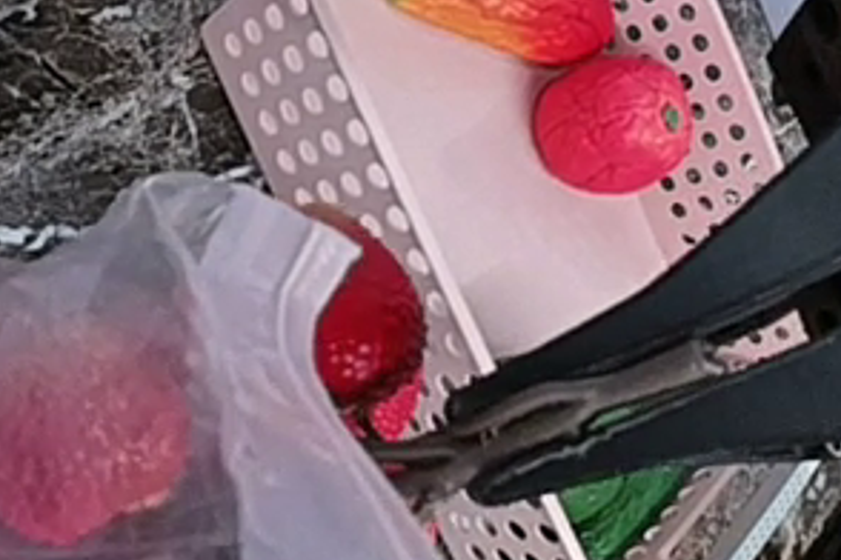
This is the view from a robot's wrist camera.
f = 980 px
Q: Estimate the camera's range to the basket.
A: 0.437 m
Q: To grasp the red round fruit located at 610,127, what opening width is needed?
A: 0.070 m
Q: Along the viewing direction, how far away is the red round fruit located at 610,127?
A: 0.412 m
